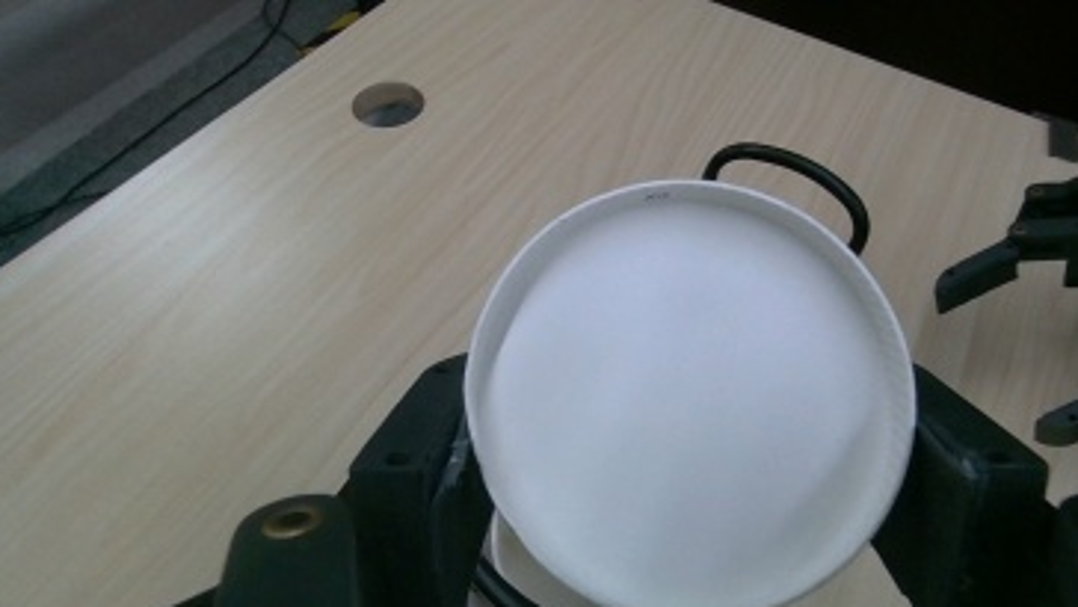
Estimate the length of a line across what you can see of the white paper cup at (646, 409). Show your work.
Real size ≈ 5.5 cm
Edge pixels: (474, 442), (910, 360)
Size in pixels = √((910 − 474)² + (442 − 360)²) = 444 px
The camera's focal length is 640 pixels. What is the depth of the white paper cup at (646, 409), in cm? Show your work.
Distance = focal length × real size / size in pixels = 640 × 5.5 / 444 = 7.9 cm
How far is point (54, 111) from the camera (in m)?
1.341
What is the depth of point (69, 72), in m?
1.331
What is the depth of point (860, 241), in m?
0.246
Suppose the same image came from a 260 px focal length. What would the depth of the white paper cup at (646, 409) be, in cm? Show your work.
Distance = focal length × real size / size in pixels = 260 × 5.5 / 444 = 3.2 cm
